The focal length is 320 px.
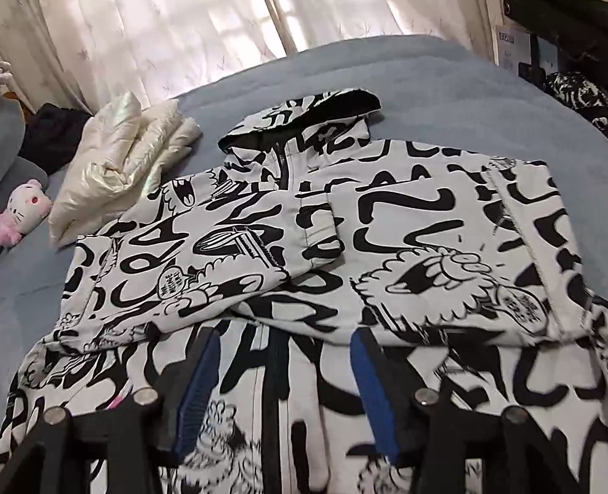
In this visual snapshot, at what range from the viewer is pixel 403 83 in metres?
0.62

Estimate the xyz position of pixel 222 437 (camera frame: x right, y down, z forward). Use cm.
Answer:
(-5.7, 13.8, 19.8)

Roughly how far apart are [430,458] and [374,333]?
179 mm

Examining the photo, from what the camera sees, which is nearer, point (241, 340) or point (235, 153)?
point (241, 340)

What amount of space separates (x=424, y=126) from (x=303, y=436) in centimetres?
46.4

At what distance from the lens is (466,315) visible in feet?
0.73

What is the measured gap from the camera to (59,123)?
3.536 feet

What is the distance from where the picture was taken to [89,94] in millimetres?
1183

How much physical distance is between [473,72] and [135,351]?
0.83 metres

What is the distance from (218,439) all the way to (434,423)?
0.19m

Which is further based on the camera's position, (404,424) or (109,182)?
(109,182)

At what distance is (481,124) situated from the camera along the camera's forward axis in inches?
17.06

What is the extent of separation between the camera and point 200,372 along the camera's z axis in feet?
0.28

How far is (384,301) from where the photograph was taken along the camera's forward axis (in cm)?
25.7

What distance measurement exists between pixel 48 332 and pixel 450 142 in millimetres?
656

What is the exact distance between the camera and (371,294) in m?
0.27

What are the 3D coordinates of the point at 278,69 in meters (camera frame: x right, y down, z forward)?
(-0.082, -0.618, 0.994)

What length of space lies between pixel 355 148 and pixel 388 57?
1.819 ft

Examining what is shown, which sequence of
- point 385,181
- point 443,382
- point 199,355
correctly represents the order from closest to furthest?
point 199,355 → point 443,382 → point 385,181

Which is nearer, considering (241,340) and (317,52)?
(241,340)

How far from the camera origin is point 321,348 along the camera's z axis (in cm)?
24.9

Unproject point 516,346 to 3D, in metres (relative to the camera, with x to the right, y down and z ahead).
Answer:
(0.162, 0.074, 0.196)

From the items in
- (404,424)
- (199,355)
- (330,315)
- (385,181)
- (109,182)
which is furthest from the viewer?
(109,182)
